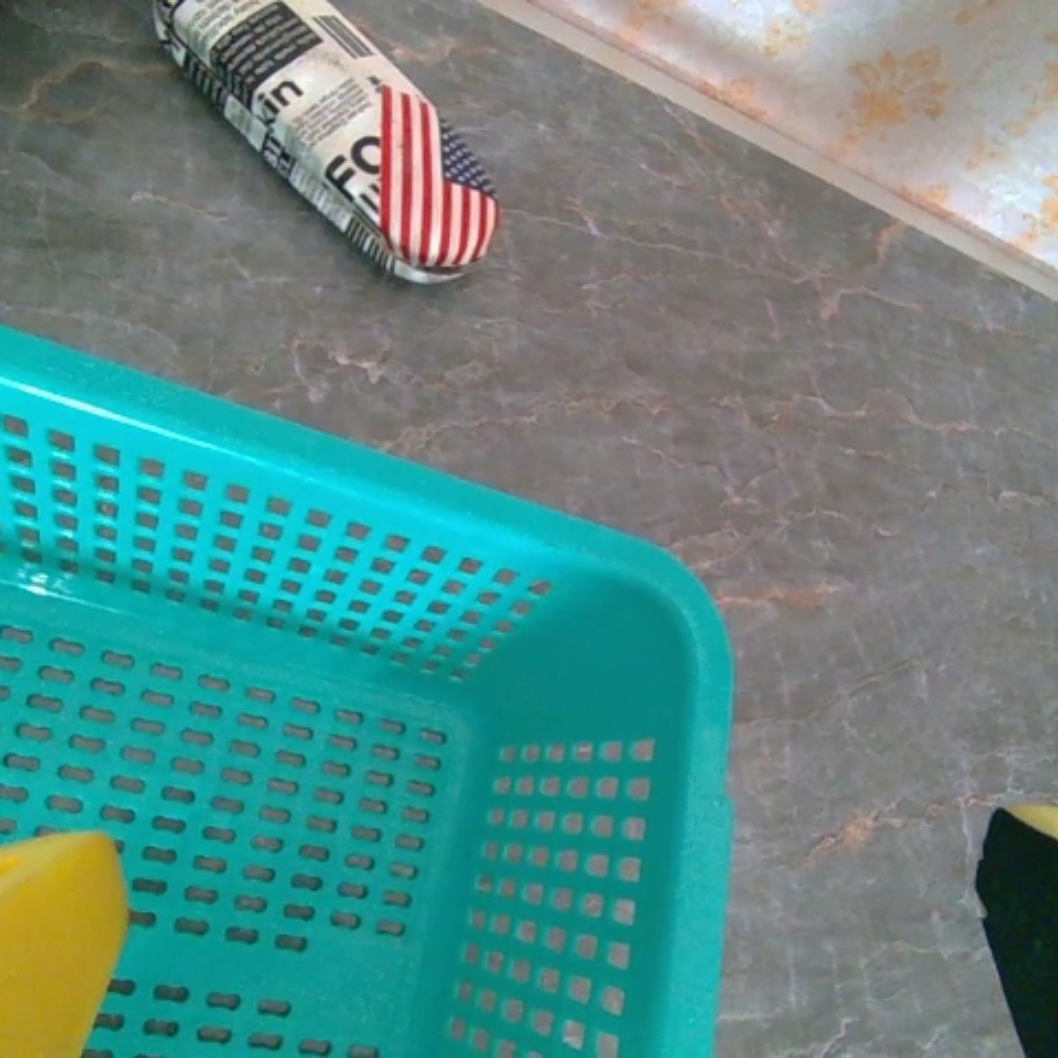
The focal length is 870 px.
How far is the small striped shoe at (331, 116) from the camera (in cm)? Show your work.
True size ~ 6.3 cm
Edges: (275, 171), (389, 61)
Size in the image = sqrt((389 - 275)**2 + (171 - 61)**2) = 158 px
Depth = focal length * true size / size in the image = 870 * 6.3 / 158 = 34.7 cm
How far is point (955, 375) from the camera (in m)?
0.474
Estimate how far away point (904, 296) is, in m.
0.478
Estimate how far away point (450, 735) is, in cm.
30.6
